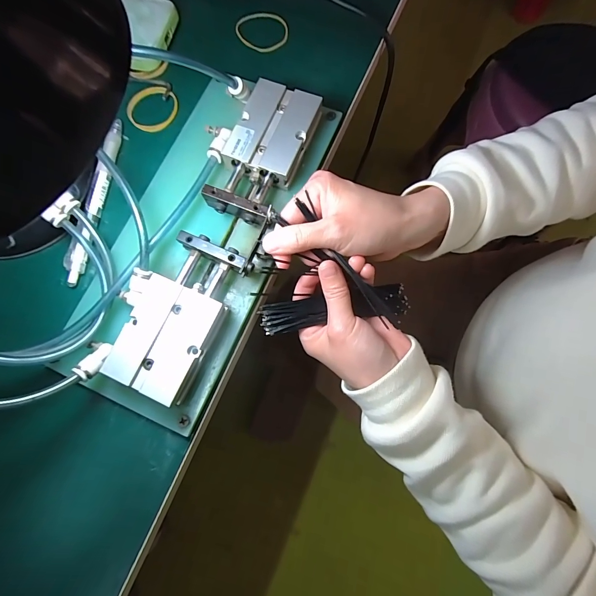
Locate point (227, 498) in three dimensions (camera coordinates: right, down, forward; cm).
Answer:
(-22.3, 63.9, 101.9)

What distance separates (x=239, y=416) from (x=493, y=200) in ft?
3.07

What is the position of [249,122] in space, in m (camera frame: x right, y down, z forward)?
(-0.038, -0.135, 0.247)

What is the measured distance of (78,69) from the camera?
106mm

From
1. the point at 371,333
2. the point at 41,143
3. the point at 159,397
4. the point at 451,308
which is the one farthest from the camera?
the point at 451,308

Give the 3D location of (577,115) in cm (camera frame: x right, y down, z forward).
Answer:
(21.4, -14.0, 24.5)

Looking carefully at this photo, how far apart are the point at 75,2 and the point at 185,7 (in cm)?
28.7

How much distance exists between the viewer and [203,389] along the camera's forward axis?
0.745 ft

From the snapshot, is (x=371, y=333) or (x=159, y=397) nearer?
(x=159, y=397)

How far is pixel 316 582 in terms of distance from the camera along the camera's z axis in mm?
1140

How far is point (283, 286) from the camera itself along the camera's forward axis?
24.4 centimetres

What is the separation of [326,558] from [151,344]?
1350mm

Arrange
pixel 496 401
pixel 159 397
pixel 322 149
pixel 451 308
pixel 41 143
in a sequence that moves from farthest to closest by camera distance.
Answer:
1. pixel 451 308
2. pixel 496 401
3. pixel 322 149
4. pixel 159 397
5. pixel 41 143

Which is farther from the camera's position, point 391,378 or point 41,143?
point 391,378

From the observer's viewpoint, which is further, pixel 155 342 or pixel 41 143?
pixel 155 342

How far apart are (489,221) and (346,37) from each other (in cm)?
21.0

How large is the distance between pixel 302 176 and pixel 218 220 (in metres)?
0.08

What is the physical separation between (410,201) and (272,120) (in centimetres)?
12.4

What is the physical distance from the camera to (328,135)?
0.27 meters

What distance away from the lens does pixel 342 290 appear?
0.23 m

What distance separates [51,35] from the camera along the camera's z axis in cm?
9.9

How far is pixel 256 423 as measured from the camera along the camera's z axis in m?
1.01

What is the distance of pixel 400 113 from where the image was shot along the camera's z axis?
1.36 meters
